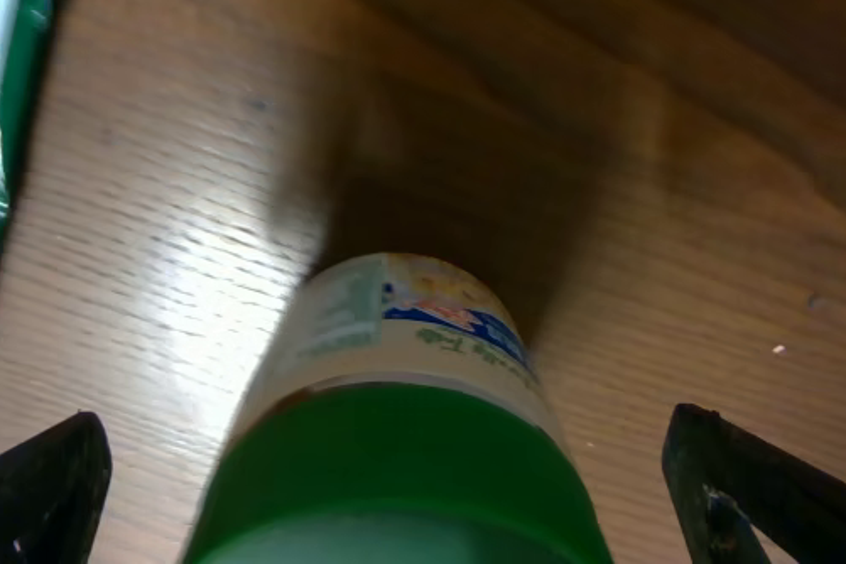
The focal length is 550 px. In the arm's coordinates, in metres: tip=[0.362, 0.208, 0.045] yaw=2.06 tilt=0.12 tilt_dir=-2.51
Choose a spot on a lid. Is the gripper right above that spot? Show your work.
Lid: pixel (390, 471)
Spot straight below the gripper: (381, 325)
Error right in the picture ≈ 0.002 m
Error up in the picture ≈ 0.017 m (measured parallel to the ground, though from here the point appears below the landing spot)
Picture right, in the arm's axes = (cos(yaw), sin(yaw)) = (cos(2.06), sin(2.06)) = (-0.470, 0.883)
Picture up, in the arm's axes = (-sin(yaw), cos(yaw)) = (-0.883, -0.470)
Move = error right · picture right + error up · picture up = 0.002 · (-0.470, 0.883) + 0.017 · (-0.883, -0.470) = (-0.016, -0.006) m
Goal = tip + move = (0.362, 0.208) + (-0.016, -0.006) = (0.346, 0.202) m
Length of the move = √((-0.016)² + (-0.006)²) = 0.017 m
Lined up (within 0.02 m)? 0.017 < 0.02, so yes
